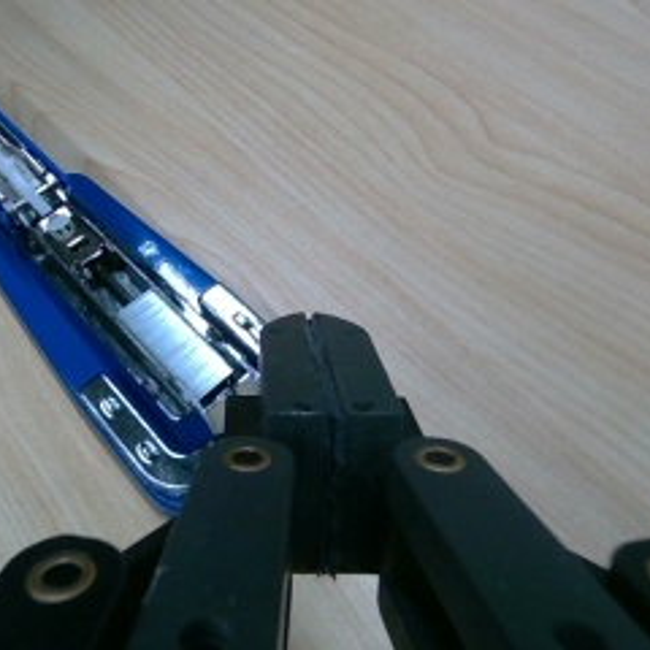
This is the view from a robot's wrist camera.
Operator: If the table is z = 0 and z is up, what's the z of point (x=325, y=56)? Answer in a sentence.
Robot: Its height is 0.0 cm.
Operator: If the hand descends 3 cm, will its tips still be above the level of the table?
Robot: Yes
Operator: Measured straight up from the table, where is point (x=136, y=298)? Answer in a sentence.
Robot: It's 3.0 cm up.
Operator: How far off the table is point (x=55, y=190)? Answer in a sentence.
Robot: Its height is 3.1 cm.
